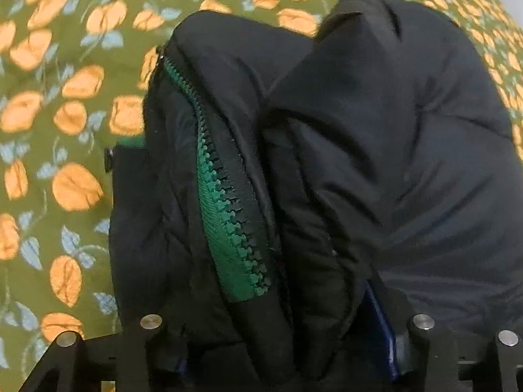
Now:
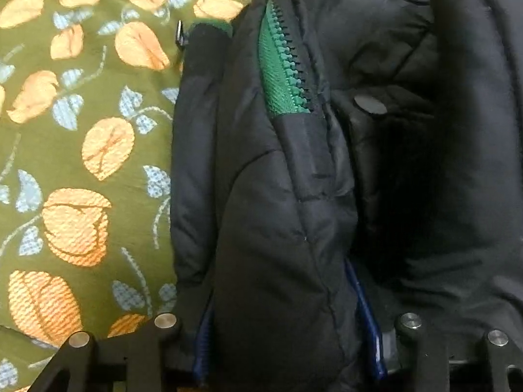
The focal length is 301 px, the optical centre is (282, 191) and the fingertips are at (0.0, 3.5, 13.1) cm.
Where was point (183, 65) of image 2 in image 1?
[111, 189]
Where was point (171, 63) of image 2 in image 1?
[102, 191]
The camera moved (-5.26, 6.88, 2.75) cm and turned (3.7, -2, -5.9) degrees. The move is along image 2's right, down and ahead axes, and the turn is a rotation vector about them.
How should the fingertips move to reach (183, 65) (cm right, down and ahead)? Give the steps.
Match in image 1: (111, 189)
Lens distortion: too large to triangulate
Depth by eye ~ 14.0 cm
Right of the camera ~ -5.1 cm
Down from the camera ~ -6.5 cm
Offset = (right, down, depth) - fingertips = (-5.1, -6.5, 14.0) - (0.0, 3.5, 13.1) = (-5.1, -10.0, 0.9) cm
Would the fingertips close on that exact spot? no
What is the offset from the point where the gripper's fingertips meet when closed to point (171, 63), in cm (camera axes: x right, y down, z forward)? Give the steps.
Match in image 1: (102, 191)
Lens distortion: too large to triangulate
Depth by eye ~ 13.9 cm
Right of the camera ~ -5.7 cm
Down from the camera ~ -6.7 cm
Offset = (right, down, depth) - fingertips = (-5.7, -6.7, 13.9) - (0.0, 3.5, 13.1) = (-5.7, -10.2, 0.8) cm
Would the fingertips close on that exact spot? no
